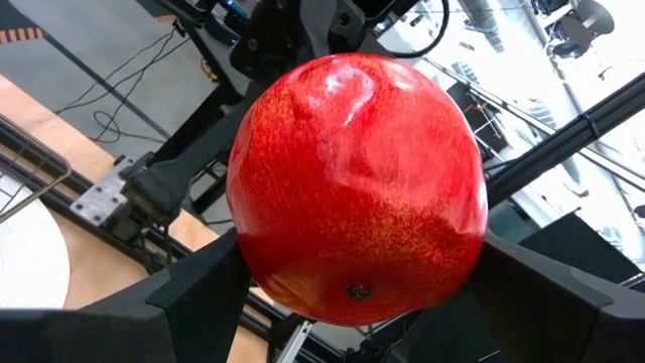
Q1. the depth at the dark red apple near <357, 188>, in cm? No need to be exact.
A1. About 7 cm

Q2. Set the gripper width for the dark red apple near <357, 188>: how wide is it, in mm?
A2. About 66 mm

